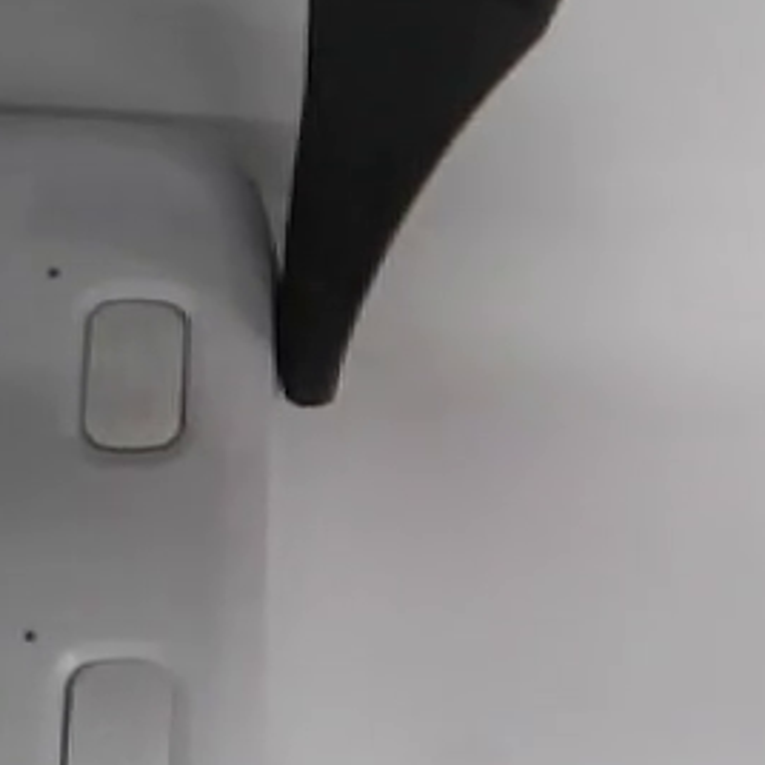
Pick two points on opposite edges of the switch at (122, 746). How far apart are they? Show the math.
Physical size: about 1.1 cm
Endpoints: (64, 746), (169, 746)
Apparent size = 169 - 64 = 105 px
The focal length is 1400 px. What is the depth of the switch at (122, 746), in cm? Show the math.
Distance from the camera = focal length * physical size / apparent size = 1400 * 1.1 / 105 = 14.7 cm
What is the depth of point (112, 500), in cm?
16.3
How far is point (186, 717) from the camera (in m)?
0.16
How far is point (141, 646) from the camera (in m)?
0.16
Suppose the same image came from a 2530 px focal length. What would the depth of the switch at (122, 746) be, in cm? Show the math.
Distance from the camera = focal length * physical size / apparent size = 2530 * 1.1 / 105 = 26.5 cm
